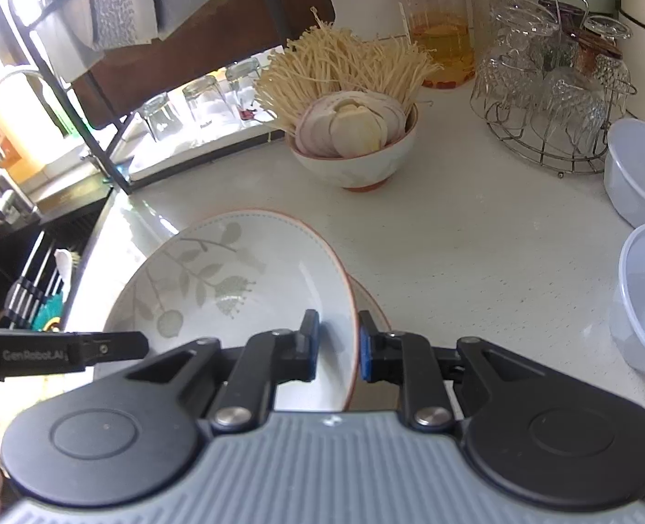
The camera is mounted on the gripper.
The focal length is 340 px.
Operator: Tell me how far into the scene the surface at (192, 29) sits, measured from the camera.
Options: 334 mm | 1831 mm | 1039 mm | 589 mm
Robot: 334 mm
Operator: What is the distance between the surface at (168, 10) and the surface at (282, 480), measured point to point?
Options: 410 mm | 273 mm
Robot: 410 mm
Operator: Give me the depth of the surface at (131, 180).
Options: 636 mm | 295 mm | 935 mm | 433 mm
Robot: 433 mm
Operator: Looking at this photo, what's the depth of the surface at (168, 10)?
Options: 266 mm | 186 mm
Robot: 266 mm
